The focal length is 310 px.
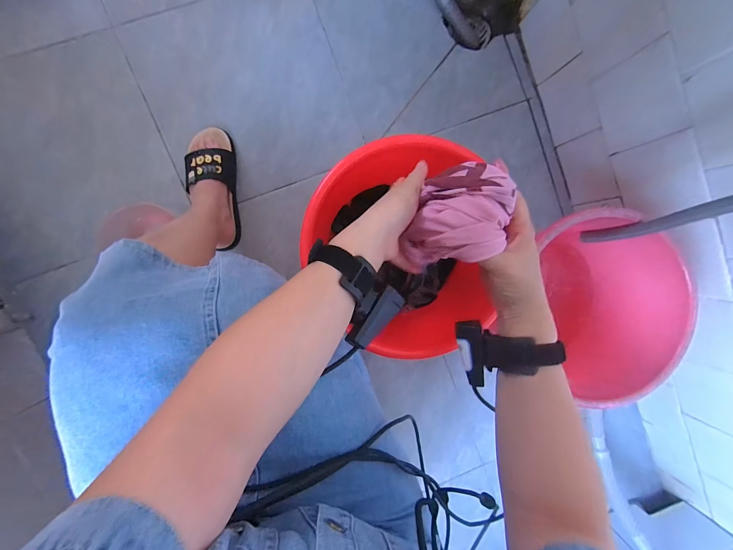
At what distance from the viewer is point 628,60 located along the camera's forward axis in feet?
1.725

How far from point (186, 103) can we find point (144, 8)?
0.200m

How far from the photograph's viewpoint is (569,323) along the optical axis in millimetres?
620

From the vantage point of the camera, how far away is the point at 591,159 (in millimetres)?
659

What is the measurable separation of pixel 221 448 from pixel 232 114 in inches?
26.30

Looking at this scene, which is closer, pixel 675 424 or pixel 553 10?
pixel 553 10

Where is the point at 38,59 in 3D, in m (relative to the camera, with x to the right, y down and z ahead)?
(-0.638, -0.420, 0.601)

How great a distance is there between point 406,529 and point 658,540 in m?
0.904

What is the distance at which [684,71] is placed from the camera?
1.508 feet

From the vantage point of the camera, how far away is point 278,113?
25.96 inches

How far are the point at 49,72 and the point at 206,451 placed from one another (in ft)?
2.746

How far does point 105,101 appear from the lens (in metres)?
0.623

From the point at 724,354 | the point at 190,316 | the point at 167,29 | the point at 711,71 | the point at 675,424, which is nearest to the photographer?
the point at 190,316

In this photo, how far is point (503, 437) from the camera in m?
0.318

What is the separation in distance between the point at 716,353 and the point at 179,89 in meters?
1.178

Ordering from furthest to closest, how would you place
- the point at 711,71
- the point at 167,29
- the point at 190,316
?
the point at 167,29
the point at 711,71
the point at 190,316

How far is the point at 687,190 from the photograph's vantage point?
1.701ft

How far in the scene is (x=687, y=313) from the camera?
48.5 centimetres

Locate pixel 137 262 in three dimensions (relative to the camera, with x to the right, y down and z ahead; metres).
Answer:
(-0.241, -0.013, 0.325)

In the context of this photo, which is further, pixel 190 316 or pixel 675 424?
pixel 675 424

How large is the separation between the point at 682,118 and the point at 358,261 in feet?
1.941

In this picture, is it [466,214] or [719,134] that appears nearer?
[466,214]

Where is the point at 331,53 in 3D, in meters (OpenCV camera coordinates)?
(-0.077, -0.481, 0.672)
